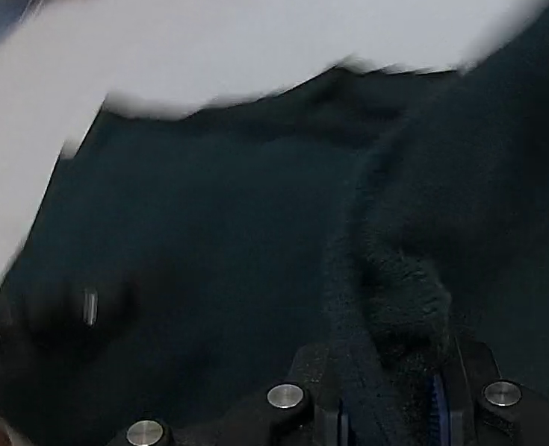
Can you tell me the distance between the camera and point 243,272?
0.775ft

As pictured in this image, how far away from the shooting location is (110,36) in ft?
1.651

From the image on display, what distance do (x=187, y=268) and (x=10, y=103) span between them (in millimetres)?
445

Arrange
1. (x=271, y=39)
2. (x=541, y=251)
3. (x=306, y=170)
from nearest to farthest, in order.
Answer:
(x=541, y=251)
(x=306, y=170)
(x=271, y=39)

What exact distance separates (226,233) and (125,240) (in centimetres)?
7.3

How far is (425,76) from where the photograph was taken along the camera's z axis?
276 millimetres

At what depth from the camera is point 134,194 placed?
299 mm

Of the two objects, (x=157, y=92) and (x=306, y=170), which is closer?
(x=306, y=170)

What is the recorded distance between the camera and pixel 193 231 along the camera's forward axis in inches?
10.30

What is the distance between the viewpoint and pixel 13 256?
0.320 meters

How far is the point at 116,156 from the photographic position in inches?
13.09

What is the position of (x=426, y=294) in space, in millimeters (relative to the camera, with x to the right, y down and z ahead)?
(32, 16, 94)

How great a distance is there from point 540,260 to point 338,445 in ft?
0.469

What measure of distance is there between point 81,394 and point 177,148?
0.561 ft

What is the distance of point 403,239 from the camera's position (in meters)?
0.106

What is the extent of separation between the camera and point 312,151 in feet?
0.866

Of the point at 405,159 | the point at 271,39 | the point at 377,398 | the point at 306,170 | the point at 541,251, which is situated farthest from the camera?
the point at 271,39

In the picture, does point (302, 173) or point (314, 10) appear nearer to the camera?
point (302, 173)

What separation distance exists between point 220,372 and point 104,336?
0.254 ft

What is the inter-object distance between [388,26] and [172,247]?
0.762ft

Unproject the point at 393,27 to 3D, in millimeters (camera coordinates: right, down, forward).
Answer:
(88, -154, 328)

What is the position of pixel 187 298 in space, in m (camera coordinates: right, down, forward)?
(-0.047, 0.040, 0.240)

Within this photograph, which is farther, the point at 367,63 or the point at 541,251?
the point at 367,63
